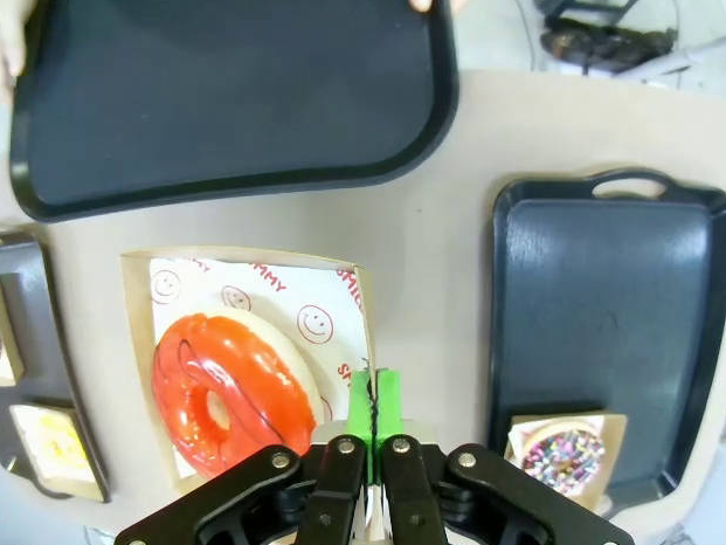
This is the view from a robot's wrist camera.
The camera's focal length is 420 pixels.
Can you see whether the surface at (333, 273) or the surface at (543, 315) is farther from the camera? The surface at (543, 315)
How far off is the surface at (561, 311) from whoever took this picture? 37.9 cm
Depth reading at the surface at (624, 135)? 34.5 cm
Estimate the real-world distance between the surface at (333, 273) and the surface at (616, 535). 12.4 cm
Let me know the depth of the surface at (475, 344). 39.9 cm
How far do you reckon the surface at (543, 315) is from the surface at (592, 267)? 6.8 cm
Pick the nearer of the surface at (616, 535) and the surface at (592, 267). The surface at (616, 535)
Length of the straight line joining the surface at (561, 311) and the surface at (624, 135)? 18.7 cm
